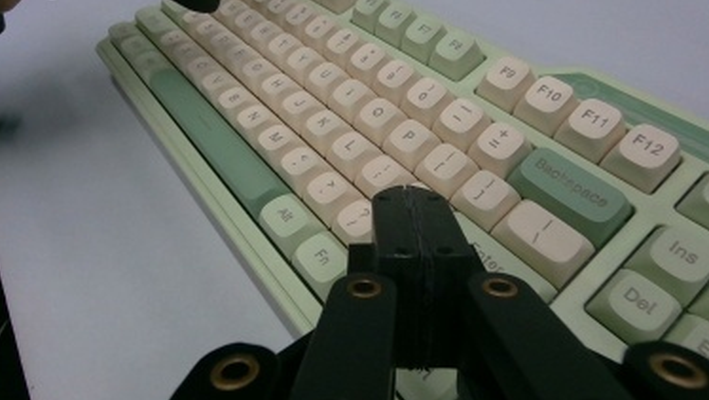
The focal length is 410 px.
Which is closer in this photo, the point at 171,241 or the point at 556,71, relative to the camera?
the point at 556,71

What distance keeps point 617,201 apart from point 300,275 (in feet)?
0.345

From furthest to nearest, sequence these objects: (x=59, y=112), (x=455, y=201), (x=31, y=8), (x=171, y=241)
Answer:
1. (x=31, y=8)
2. (x=59, y=112)
3. (x=171, y=241)
4. (x=455, y=201)

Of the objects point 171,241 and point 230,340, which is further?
point 171,241

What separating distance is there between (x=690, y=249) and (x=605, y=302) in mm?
28

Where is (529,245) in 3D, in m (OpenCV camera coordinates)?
(0.055, 0.014, 0.126)

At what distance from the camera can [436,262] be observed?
0.076 m

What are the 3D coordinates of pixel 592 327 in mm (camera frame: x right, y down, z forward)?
(68, 36, 115)

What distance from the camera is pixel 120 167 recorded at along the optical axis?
22.6 cm

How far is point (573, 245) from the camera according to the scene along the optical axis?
12.2 cm

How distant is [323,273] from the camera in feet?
0.448

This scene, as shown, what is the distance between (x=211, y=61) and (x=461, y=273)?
190 millimetres

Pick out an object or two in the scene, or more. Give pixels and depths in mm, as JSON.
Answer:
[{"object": "green Backspace key", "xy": [569, 194], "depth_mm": 129}, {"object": "Enter key", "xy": [497, 262], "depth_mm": 126}]

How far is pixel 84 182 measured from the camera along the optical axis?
0.737 feet

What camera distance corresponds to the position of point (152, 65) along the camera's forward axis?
0.226 meters

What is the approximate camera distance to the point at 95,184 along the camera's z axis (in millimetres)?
222

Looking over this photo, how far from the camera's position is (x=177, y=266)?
0.600ft

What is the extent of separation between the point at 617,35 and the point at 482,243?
16.8cm
